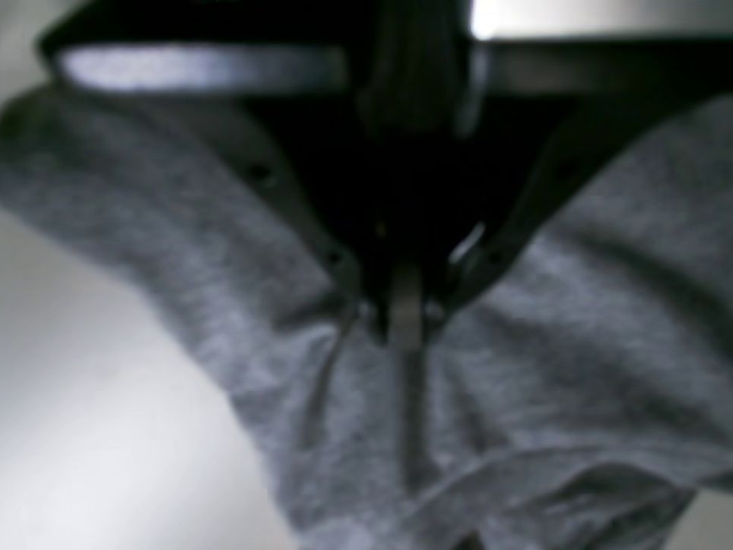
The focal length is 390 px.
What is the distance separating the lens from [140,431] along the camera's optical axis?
15.3 centimetres

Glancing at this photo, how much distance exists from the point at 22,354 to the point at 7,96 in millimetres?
78

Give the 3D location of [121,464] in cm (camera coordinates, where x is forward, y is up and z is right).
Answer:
(15.7, -6.7, -8.6)

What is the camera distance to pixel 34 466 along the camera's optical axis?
0.518 feet

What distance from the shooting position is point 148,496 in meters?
0.162

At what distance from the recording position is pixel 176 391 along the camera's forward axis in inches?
5.80

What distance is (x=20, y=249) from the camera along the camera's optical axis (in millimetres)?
132

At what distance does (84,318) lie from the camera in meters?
0.139

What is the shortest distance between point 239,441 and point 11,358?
0.075 metres

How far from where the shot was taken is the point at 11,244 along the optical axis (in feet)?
0.433

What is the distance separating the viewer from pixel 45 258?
0.133 meters

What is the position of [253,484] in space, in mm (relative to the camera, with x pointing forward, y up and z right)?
(160, -79, -42)

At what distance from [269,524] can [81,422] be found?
7.7 centimetres

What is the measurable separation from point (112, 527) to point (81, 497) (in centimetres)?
1.7

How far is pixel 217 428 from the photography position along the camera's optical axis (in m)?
0.153

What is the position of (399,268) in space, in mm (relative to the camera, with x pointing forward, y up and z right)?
(96, 1, 8)

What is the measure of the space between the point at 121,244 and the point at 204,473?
8.8 centimetres
